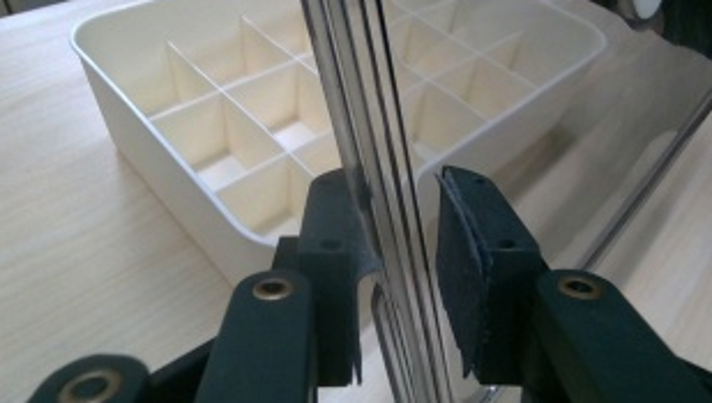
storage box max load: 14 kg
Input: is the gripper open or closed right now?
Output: it's open, with a gap between its two jaws.
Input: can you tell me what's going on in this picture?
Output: a dark gripper is positioned around some thin shiny metal rods or strips, with a cream box split into compartments sitting on a light wood surface behind it.
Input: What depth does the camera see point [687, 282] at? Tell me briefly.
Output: That's 309 mm.
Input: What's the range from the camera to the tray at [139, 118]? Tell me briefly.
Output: Looks like 234 mm.
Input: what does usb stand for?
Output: universal serial bus
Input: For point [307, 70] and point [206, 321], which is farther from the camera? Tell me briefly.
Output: That would be point [307, 70].
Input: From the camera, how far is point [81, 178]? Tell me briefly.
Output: It's roughly 296 mm from the lens.
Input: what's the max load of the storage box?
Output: the storage box can hold up to 14 kg.
